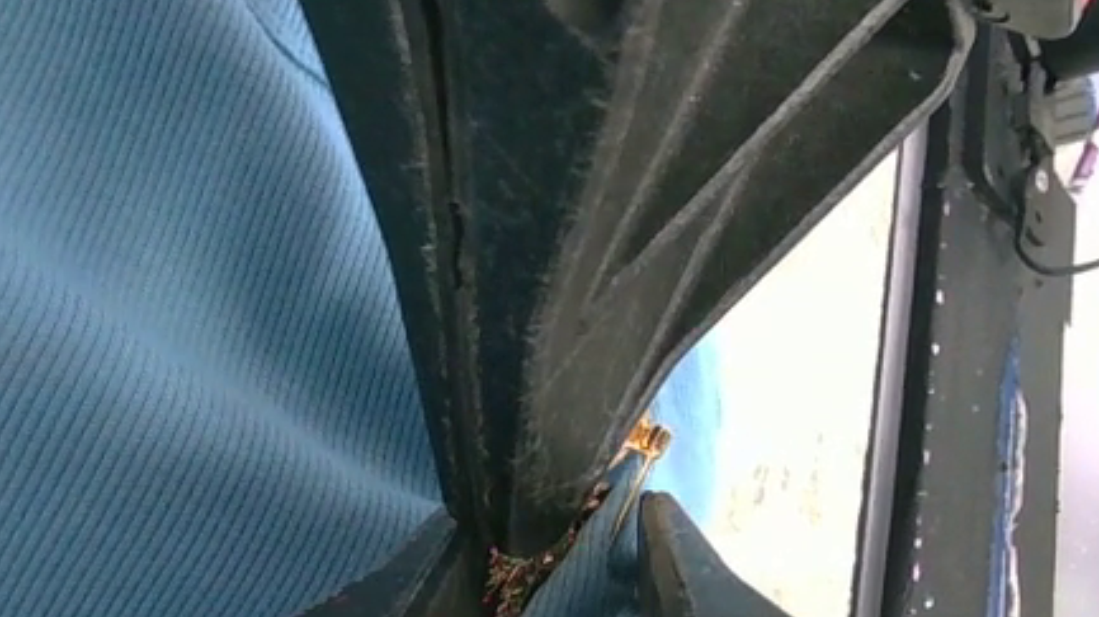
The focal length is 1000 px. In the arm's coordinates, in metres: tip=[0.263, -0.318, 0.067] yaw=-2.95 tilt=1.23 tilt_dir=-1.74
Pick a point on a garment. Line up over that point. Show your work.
Garment: pixel (110, 420)
Spot straight below the gripper: (387, 526)
Offset right in the image ≈ -0.053 m
Offset up in the image ≈ 0.012 m
Image right, in the arm's axes = (cos(yaw), sin(yaw)) = (cos(-2.95), sin(-2.95)) = (-0.982, -0.190)
Image up, in the arm's axes = (-sin(yaw), cos(yaw)) = (0.190, -0.982)
Move = offset right · image right + offset up · image up = -0.053 · (-0.982, -0.190) + 0.012 · (0.190, -0.982) = (0.054, -0.002) m
Target = tip + move = (0.263, -0.318) + (0.054, -0.002) = (0.317, -0.320) m
Distance to move = √(0.054² + (-0.002)²) = 0.054 m
Lined up before moving (within 0.02 m)? 0.054 ≥ 0.02, so no
